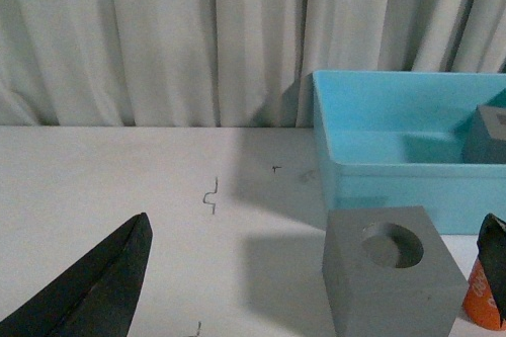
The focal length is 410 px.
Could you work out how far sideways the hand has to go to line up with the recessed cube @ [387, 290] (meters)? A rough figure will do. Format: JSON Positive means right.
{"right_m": 0.08}
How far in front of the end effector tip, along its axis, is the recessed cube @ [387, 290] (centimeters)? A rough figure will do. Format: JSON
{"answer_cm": 12}
